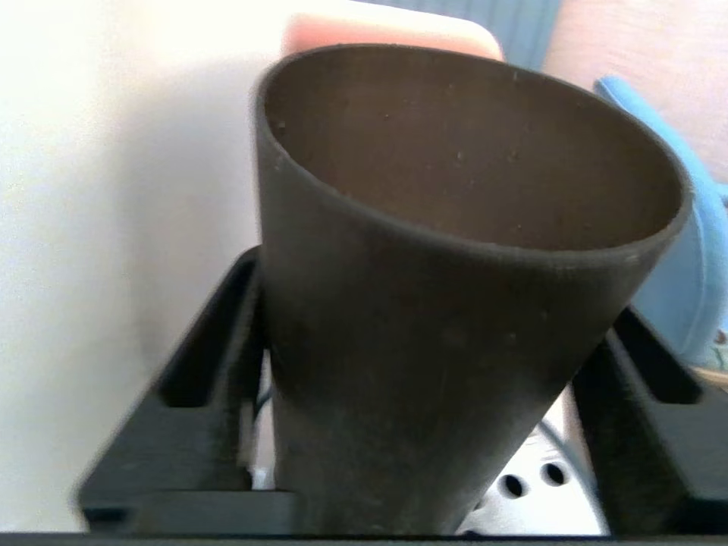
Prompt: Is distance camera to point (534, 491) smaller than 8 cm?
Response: nope

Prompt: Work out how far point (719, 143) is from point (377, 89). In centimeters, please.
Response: roughly 110.6 cm

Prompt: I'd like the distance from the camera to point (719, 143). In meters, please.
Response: Maybe 0.951 m.

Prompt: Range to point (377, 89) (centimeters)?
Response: It's roughly 10.4 cm from the lens.

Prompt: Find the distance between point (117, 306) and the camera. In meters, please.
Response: Depth: 0.097 m.

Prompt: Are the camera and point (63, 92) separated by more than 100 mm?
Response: nope

